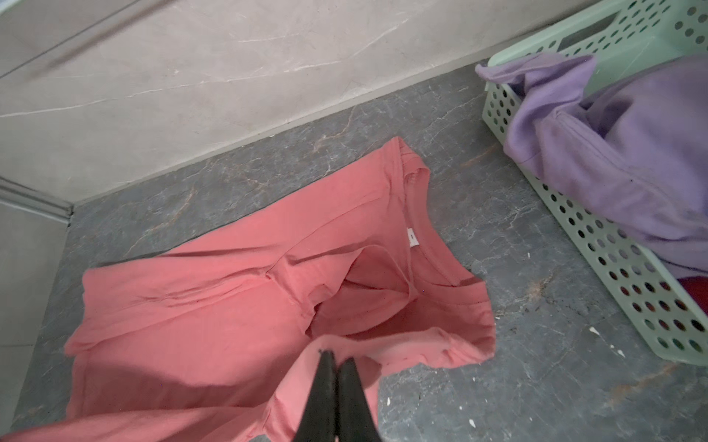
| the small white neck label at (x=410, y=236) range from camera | 33.6 cm |
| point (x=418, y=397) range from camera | 27.6 cm |
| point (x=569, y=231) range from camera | 27.8 cm |
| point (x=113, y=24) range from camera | 31.9 cm |
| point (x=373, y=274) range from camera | 33.0 cm |
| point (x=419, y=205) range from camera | 34.5 cm |
